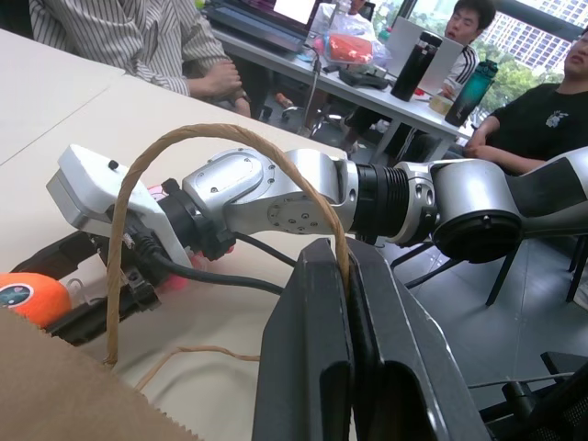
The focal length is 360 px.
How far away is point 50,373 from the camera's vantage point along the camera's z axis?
131mm

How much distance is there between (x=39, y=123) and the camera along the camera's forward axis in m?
0.46

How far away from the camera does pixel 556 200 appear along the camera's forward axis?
0.27m

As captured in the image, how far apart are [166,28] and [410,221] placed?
1068 mm

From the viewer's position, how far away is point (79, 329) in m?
0.21

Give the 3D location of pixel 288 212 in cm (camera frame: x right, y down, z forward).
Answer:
(0.1, -0.7, 28.2)

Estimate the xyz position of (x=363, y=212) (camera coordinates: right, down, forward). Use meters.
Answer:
(0.061, -0.008, 0.289)

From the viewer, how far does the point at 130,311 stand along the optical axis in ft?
0.74

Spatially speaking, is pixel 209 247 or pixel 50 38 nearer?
pixel 209 247

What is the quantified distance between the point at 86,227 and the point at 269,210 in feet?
0.41

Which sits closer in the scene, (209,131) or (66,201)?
(209,131)

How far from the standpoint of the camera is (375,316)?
63mm

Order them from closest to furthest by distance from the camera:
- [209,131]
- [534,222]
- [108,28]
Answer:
1. [209,131]
2. [534,222]
3. [108,28]

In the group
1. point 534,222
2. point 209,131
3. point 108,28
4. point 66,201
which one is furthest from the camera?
point 108,28

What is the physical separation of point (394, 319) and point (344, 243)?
0.02 metres

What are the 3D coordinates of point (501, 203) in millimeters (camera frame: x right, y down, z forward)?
(163, -14, 270)

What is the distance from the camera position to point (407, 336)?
0.06 metres

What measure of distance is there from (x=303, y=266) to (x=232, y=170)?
0.21 metres

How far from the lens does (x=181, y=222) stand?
25.8 centimetres

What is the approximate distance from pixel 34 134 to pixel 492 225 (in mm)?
500

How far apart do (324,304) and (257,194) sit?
0.21 meters

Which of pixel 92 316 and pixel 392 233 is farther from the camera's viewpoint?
pixel 392 233

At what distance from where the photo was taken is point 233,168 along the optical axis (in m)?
0.28
